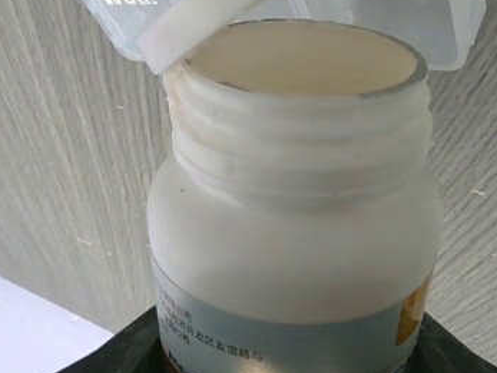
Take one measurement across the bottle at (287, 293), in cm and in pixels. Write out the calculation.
Actual size ≈ 4.4 cm
Edge pixels: (158, 307), (428, 279)
Size in pixels = sqrt((428 - 158)^2 + (307 - 279)^2) = 271 px
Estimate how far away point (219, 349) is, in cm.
9.6
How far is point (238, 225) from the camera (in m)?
0.087
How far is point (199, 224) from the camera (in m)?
0.089
